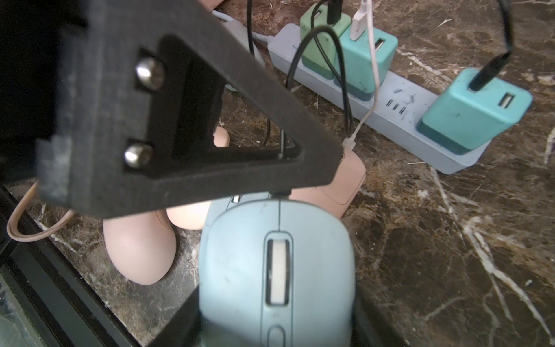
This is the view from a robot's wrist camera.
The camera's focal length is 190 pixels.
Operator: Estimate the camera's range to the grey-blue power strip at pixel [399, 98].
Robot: 18.0 cm
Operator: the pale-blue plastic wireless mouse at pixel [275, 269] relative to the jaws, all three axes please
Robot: Left by 0.1 cm, up by 2.9 cm and back by 1.6 cm
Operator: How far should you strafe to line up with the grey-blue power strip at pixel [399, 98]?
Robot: Right by 11.3 cm
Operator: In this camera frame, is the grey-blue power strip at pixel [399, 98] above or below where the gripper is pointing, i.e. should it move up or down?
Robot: Up
